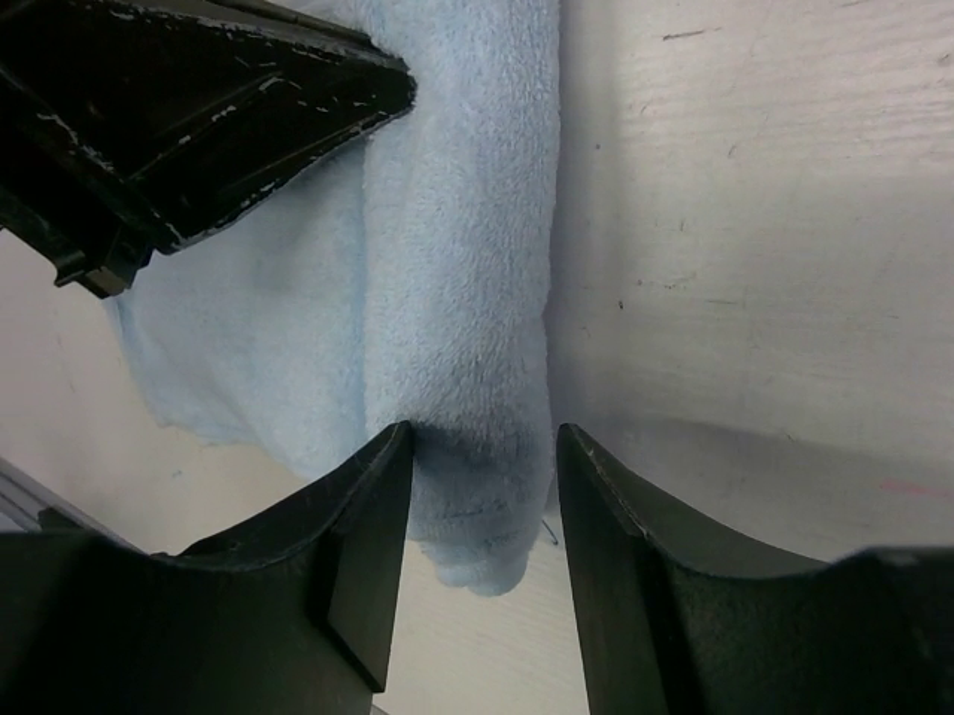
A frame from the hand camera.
<question>What left-right shift would put the TCP in line with the light blue towel seen at [376, 298], in inches?</question>
<answer>I'd say 1.2 in to the left.</answer>
<question>I want to know how far the light blue towel seen at [376, 298] is from the camera. Give it in inches.</question>
<answer>The light blue towel seen at [376, 298] sits about 6.3 in away.</answer>
